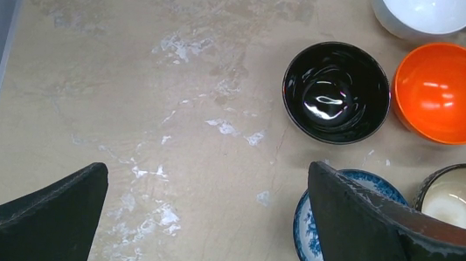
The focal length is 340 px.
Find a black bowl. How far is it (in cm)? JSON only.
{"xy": [337, 90], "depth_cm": 39.2}
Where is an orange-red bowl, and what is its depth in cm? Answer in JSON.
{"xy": [445, 87], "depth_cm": 38.6}
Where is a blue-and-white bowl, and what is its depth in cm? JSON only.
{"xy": [305, 236], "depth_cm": 35.4}
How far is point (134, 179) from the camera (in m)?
0.393
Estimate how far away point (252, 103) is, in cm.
41.2
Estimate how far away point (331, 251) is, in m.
0.116
